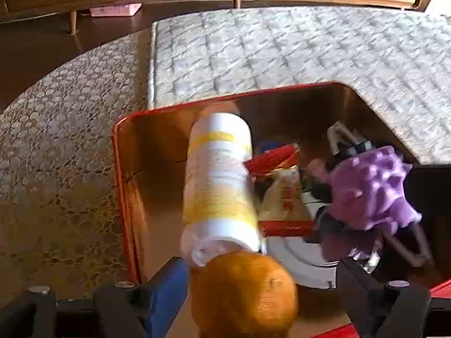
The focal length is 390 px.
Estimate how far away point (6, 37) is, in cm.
159.1
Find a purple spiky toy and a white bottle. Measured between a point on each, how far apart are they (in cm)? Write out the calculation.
Purple spiky toy: at (369, 194), depth: about 19.0 cm
White bottle: at (219, 211), depth: about 21.2 cm
Difference across the image: about 7.8 cm
Depth difference = 21.2 - 19.0 = 2.2 cm
Straight-line distance = sqrt(difference across the image^2 + depth difference^2) = sqrt(7.8^2 + 2.2^2) = 8.1 cm
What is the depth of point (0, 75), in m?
1.35
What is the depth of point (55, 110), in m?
0.37
